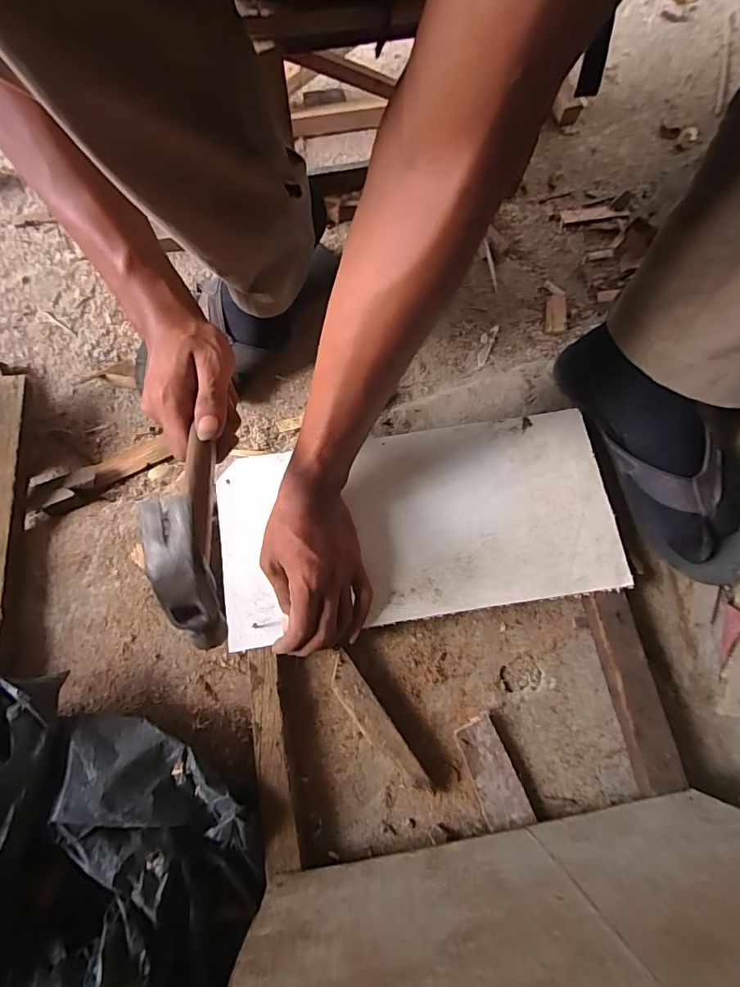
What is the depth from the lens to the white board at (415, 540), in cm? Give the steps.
Edges: (221, 558), (607, 495)
Actual span parallel to the image plane ≈ 36.1 cm
Apparent span = √((607 - 221)² + (558 - 495)²) = 391 px
Focal length ≈ 460 px
Distance from the camera = focal length · actual span / apparent span = 460 · 36.1 / 391 = 42.5 cm
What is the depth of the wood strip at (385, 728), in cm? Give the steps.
Edges: (335, 653), (426, 789)
Actual span parallel to the image plane ≈ 14.1 cm
Apparent span = √((426 - 335)² + (789 - 653)²) = 164 px
Distance from the camera = focal length · actual span / apparent span = 460 · 14.1 / 164 = 39.5 cm
